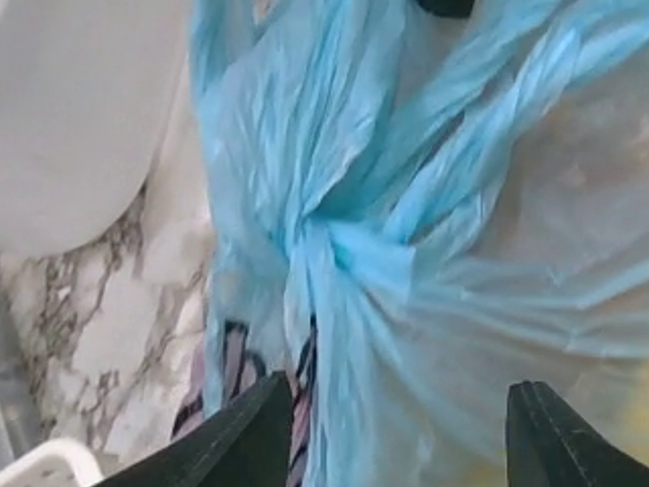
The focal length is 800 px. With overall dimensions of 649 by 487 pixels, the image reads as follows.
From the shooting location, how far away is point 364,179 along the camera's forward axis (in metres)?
0.18

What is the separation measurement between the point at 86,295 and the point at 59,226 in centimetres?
4.7

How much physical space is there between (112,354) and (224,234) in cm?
24.4

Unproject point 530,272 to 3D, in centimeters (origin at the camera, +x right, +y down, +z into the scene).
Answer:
(4.7, 0.7, 17.6)

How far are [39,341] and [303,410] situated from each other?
0.29m

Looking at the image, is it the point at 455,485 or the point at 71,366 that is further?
the point at 71,366

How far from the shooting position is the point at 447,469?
0.613 feet

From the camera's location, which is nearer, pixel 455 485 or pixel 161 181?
pixel 455 485

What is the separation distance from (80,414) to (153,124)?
6.02 inches

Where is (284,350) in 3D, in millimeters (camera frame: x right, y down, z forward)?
(-9, 25, 190)

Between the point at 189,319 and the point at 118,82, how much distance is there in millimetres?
118

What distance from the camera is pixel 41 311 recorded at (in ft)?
1.46

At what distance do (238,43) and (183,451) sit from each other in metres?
0.13

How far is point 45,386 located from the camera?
0.43 meters

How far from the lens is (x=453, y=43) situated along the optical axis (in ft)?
0.65

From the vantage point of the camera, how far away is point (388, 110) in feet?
0.59

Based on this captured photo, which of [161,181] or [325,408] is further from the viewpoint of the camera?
[161,181]

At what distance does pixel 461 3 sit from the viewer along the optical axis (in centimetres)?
19.8

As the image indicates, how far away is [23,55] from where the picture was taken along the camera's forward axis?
1.071ft

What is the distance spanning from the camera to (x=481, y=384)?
0.18m

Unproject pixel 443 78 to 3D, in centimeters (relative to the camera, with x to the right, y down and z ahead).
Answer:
(2.8, -3.9, 19.0)
